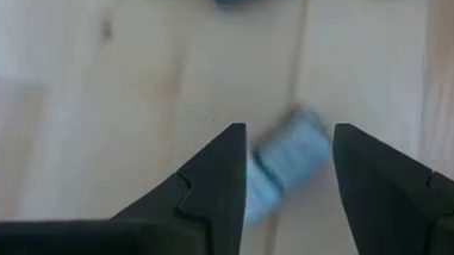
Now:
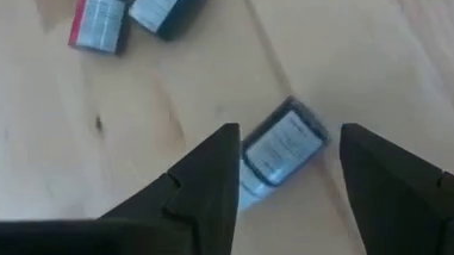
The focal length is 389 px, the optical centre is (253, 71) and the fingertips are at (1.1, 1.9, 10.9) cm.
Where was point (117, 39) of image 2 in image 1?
out of view
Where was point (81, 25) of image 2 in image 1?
out of view
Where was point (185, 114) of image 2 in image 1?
[190, 72]
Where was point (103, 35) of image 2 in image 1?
out of view
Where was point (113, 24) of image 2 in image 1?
out of view
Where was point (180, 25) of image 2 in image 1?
out of view
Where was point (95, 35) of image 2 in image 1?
out of view
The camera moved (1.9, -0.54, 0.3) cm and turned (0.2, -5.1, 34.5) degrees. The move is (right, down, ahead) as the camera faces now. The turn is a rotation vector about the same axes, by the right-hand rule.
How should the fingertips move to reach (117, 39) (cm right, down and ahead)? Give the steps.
In image 1: out of view, so can't triangulate
Estimated depth ~ 14.8 cm
Right of the camera = (x - centre x) * depth / focal length = (117 - 253) * 14.8 / 389 = -5.2 cm
Down from the camera = (y - centre y) * depth / focal length = (39 - 71) * 14.8 / 389 = -1.2 cm
From the fingertips = (right, down, depth) - fingertips = (-5.2, -1.2, 14.8) - (1.1, 1.9, 10.9) = (-6.3, -3.1, 3.9) cm
Is that point where the fingertips would close? no
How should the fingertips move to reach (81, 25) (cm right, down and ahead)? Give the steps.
In image 1: out of view, so can't triangulate
Estimated depth ~ 14.1 cm
Right of the camera = (x - centre x) * depth / focal length = (81 - 253) * 14.1 / 389 = -6.2 cm
Down from the camera = (y - centre y) * depth / focal length = (25 - 71) * 14.1 / 389 = -1.7 cm
From the fingertips = (right, down, depth) - fingertips = (-6.2, -1.7, 14.1) - (1.1, 1.9, 10.9) = (-7.3, -3.6, 3.2) cm
Is that point where the fingertips would close? no
